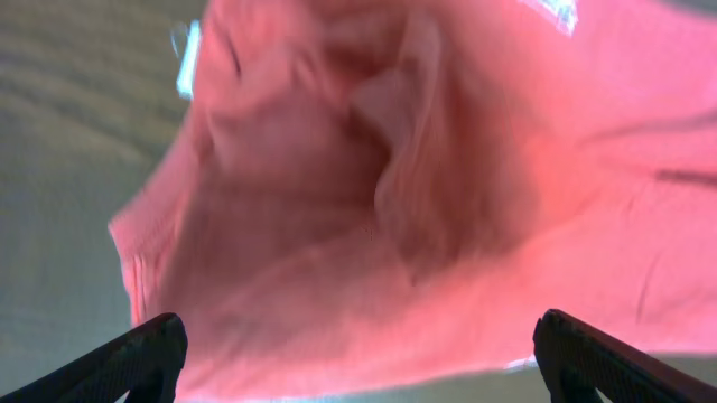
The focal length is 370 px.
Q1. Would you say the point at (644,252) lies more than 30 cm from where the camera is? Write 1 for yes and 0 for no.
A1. 0

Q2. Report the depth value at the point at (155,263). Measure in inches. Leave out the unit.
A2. 6.3

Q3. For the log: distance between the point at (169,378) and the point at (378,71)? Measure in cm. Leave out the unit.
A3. 16.0

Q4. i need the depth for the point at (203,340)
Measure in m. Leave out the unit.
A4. 0.159

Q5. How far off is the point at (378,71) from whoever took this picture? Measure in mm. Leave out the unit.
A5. 189

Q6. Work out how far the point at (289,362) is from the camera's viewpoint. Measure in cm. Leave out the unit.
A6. 16.4

